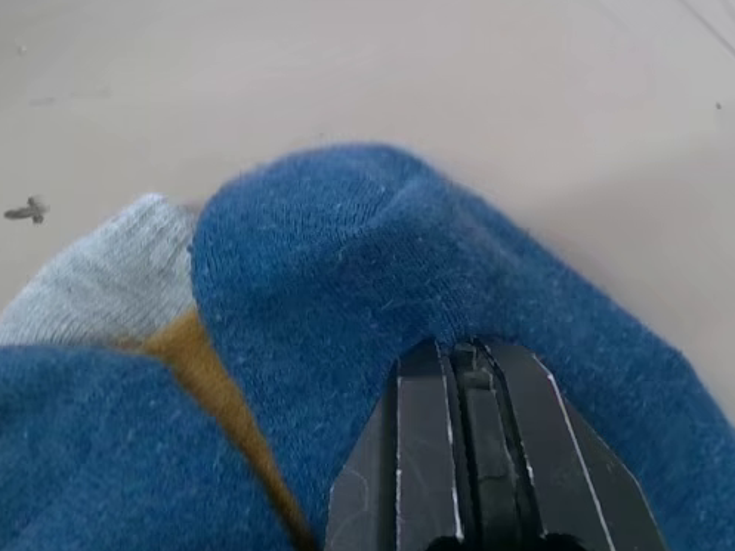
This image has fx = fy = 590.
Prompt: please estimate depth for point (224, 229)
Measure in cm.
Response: 10.5 cm

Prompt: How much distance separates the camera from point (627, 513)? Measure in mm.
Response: 57 mm

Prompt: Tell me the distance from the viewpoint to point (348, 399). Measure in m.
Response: 0.091 m

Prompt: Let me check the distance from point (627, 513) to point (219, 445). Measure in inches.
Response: 2.3 in

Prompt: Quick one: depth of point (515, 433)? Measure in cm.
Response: 6.6 cm

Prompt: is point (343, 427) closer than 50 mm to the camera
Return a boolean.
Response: false

